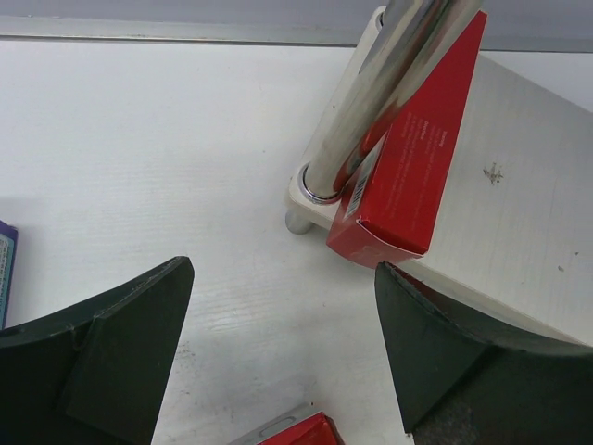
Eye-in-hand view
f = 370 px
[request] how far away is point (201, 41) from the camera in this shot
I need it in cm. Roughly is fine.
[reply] 34 centimeters
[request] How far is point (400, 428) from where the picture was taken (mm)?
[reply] 254 millimeters
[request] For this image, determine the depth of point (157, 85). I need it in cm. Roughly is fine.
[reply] 31 centimeters
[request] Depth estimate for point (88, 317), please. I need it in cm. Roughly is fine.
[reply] 8 centimeters
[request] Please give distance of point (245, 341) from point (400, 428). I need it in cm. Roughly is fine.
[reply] 13 centimeters
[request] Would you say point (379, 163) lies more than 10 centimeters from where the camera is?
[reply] Yep
